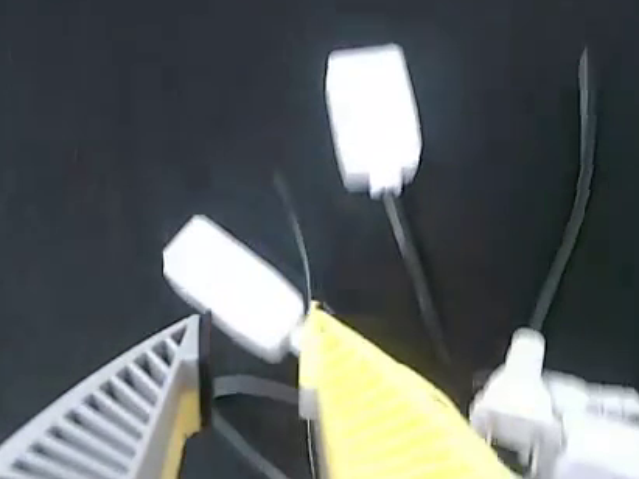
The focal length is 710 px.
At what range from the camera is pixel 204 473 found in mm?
245

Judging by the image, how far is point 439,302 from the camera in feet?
0.873

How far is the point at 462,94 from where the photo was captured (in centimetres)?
28.9

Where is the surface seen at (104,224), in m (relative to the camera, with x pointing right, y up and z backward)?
(-0.083, 0.006, -0.267)

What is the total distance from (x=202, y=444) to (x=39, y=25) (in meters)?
0.184

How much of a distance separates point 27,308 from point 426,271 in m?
0.150

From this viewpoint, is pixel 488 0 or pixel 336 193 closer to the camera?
pixel 336 193

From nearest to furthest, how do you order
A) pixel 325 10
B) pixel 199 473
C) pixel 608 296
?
pixel 199 473 < pixel 608 296 < pixel 325 10

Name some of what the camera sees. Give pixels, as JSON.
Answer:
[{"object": "corded white block", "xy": [373, 117]}]

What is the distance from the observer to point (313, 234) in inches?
10.65

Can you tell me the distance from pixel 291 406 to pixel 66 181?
0.403ft

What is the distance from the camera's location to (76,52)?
285 mm

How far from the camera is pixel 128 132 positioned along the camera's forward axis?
27.7cm

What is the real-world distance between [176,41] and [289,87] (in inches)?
2.06

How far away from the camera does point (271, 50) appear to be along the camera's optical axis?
29.0 centimetres

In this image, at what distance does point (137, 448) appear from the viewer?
0.303 feet

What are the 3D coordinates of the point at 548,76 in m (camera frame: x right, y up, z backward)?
(0.091, 0.065, -0.293)

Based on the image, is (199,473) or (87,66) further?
(87,66)
